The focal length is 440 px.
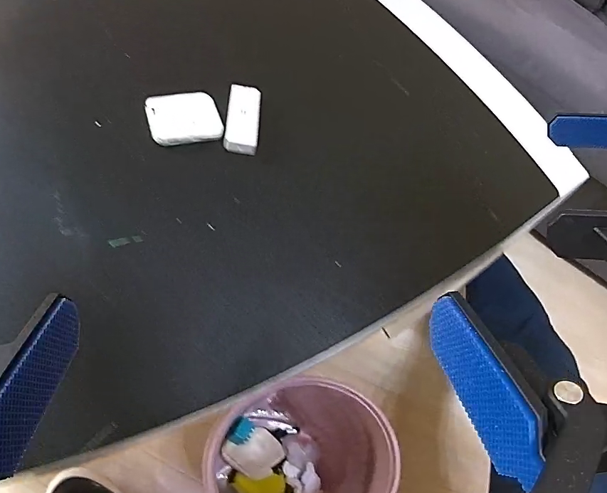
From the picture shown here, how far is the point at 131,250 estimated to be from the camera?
0.230 m

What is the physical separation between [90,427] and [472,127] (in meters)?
0.376

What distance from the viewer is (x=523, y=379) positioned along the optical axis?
0.081m

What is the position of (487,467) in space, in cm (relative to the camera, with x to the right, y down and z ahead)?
(33.7, 40.7, 67.3)

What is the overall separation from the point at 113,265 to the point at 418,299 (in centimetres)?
18.1

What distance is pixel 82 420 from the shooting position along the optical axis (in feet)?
0.587

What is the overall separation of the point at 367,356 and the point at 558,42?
0.640 metres

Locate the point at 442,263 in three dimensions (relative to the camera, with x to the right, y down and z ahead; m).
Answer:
(0.094, 0.013, 0.285)

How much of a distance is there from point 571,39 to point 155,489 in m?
1.032

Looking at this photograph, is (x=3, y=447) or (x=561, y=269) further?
(x=561, y=269)

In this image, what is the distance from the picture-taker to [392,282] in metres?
0.267

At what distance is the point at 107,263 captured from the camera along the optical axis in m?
0.221

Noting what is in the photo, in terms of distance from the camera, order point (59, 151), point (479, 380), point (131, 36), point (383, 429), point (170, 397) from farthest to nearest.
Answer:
1. point (383, 429)
2. point (131, 36)
3. point (59, 151)
4. point (170, 397)
5. point (479, 380)

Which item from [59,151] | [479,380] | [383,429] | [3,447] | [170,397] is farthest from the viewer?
[383,429]

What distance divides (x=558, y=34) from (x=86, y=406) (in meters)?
0.867

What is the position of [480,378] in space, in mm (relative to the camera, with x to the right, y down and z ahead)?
(41, 31, 92)

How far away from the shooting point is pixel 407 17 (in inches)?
17.98

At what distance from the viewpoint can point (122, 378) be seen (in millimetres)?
196

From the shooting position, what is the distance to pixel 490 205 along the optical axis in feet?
1.075

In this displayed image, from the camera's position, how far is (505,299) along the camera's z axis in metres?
0.624

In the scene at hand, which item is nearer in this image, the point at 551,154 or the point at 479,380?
the point at 479,380

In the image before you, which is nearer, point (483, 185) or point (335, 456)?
point (483, 185)

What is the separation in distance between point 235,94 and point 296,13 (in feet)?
0.538
